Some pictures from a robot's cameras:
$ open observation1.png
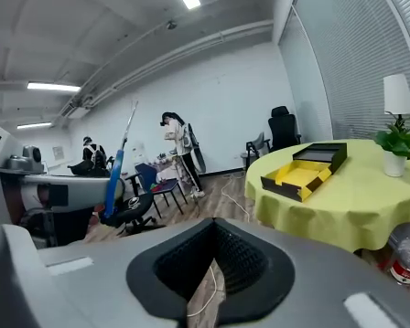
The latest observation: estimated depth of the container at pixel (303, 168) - 2 feet
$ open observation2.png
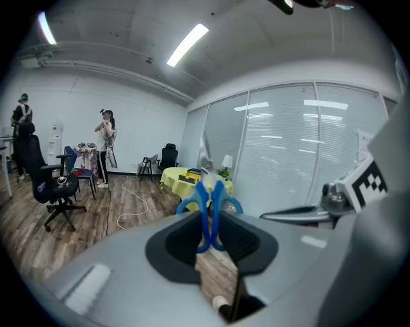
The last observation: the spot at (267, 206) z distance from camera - 4 feet
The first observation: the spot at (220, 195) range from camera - 7 feet
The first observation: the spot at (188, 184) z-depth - 9 feet
